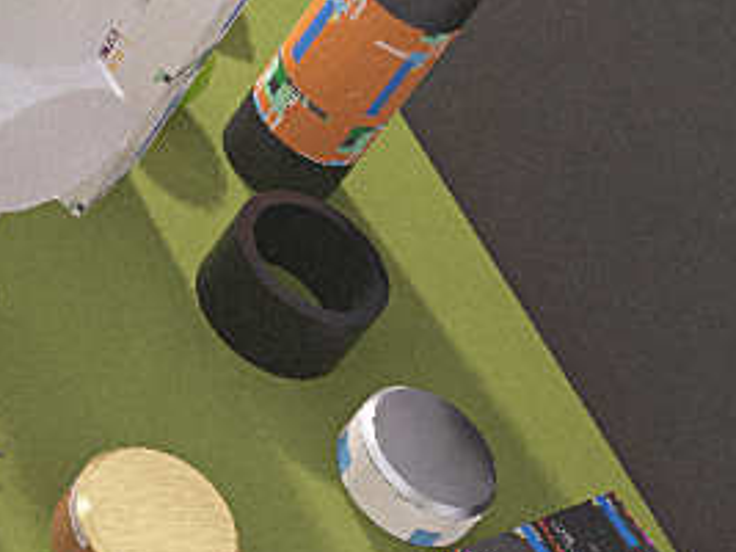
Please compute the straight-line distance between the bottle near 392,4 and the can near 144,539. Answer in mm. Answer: 343 mm.
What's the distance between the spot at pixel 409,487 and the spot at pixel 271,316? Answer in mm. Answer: 117 mm.
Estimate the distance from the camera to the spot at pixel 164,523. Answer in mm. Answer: 1007 mm.
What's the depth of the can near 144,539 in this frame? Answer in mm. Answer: 993 mm.
